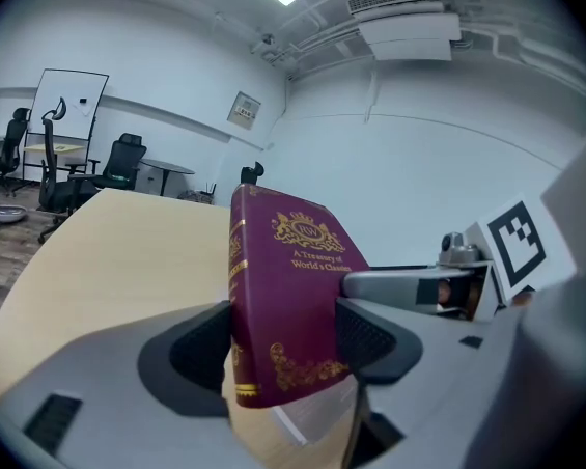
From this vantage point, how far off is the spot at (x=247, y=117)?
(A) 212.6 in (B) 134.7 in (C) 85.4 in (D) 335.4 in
C
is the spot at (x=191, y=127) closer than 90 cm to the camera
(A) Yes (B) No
B
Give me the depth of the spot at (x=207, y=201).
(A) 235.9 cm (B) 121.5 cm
A
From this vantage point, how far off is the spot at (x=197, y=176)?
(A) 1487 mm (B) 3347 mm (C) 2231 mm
C
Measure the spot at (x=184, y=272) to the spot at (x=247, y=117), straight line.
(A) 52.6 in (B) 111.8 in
B
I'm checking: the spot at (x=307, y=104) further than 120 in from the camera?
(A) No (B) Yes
A
